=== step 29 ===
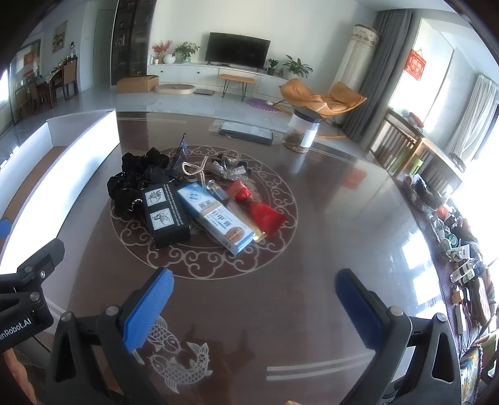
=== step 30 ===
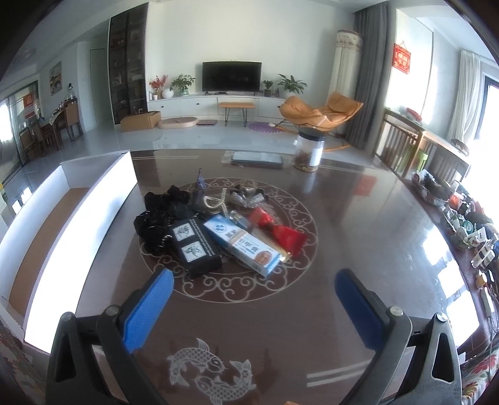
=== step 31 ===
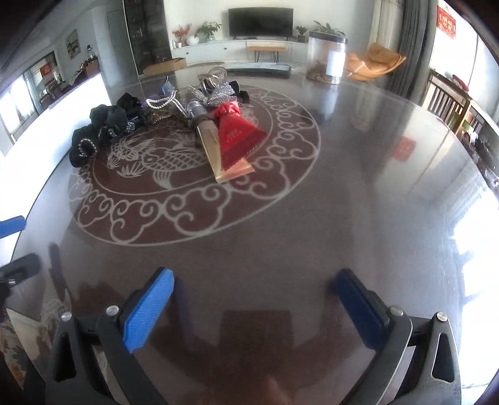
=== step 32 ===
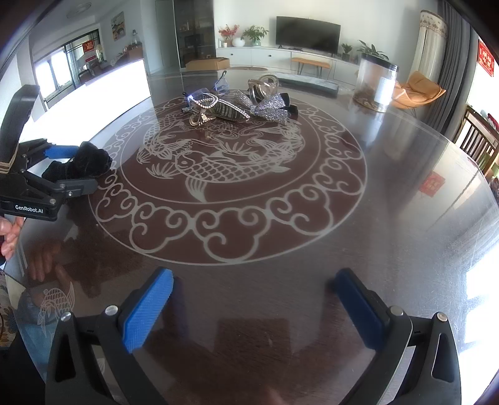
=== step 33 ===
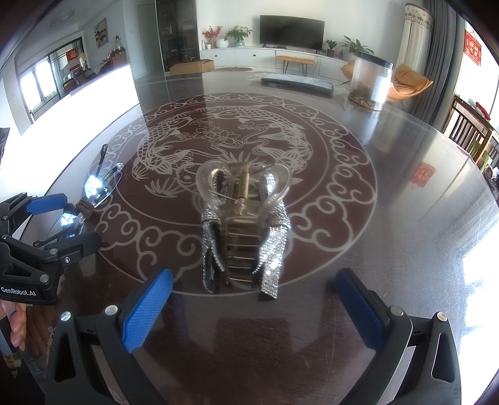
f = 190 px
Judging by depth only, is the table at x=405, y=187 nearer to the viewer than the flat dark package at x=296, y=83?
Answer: Yep
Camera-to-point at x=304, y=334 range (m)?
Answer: It's roughly 0.093 metres from the lens.
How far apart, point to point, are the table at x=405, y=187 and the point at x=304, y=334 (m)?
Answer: Roughly 0.189 metres.
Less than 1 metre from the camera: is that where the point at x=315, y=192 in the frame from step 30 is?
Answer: Yep
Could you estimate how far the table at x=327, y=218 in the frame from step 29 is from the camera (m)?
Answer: It's about 0.391 metres away.
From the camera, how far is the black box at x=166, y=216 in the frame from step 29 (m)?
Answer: 0.264 metres, roughly.
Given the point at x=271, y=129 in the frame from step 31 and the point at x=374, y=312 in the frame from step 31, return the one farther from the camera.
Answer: The point at x=271, y=129 in the frame from step 31 lies farther out.
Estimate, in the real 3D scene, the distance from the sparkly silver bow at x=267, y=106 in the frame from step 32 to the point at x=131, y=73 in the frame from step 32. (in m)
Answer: Straight line: 0.320 metres.
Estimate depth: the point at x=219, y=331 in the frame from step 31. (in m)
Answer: 0.098 metres, roughly.
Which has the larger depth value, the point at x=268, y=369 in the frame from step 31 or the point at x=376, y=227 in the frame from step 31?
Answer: The point at x=376, y=227 in the frame from step 31 is more distant.
